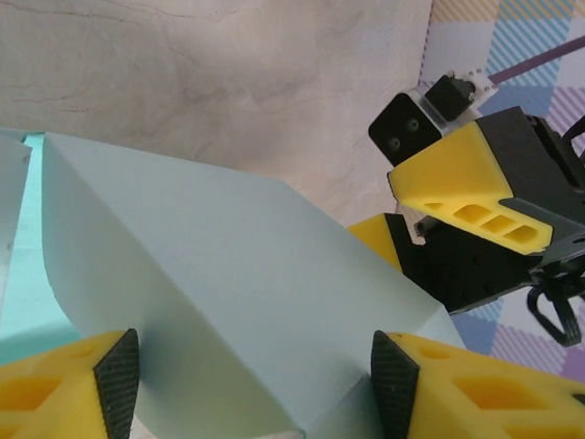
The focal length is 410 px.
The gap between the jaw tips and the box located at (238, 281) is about 2.0 cm.
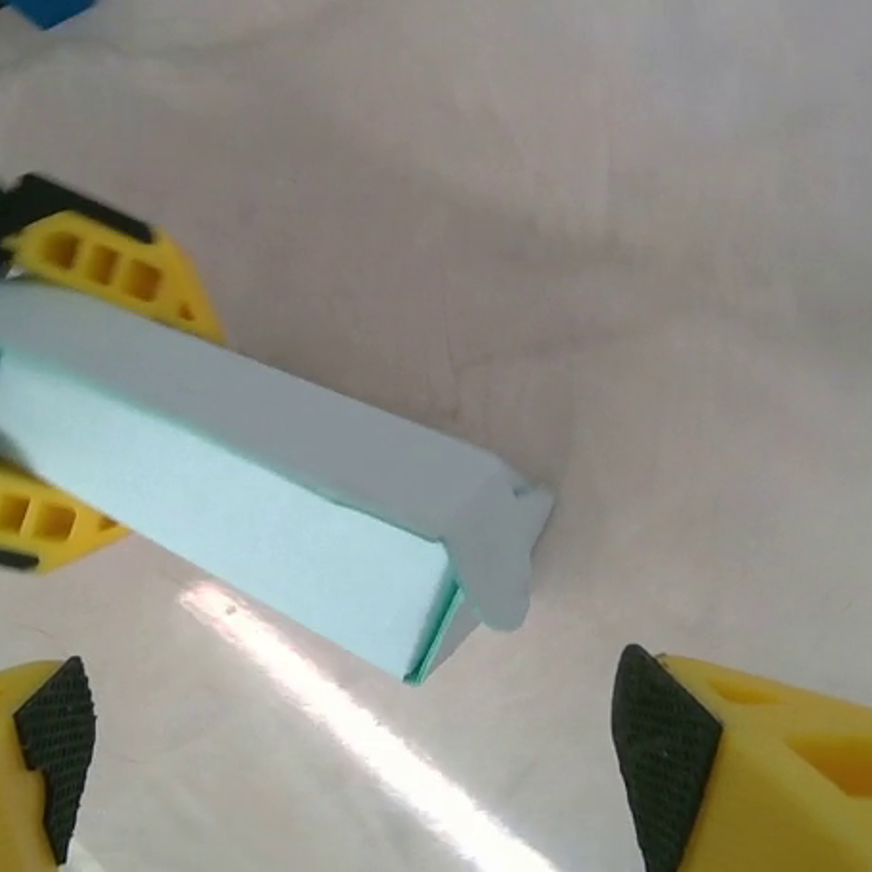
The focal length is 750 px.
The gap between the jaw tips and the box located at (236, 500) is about 9.6 cm.
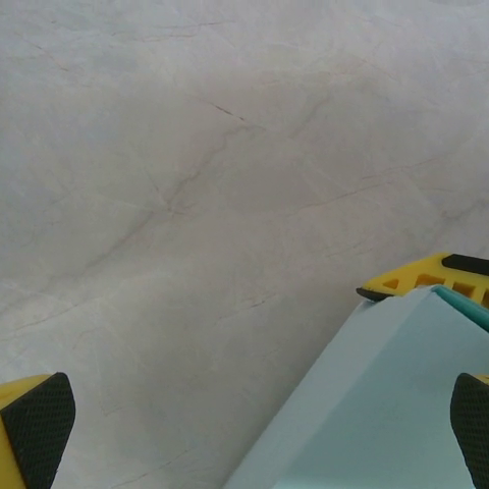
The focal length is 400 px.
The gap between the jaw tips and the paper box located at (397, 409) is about 5.0 cm.
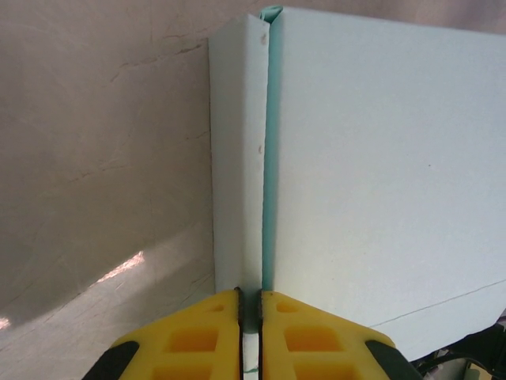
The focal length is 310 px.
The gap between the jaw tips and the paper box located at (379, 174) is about 6.0 cm.
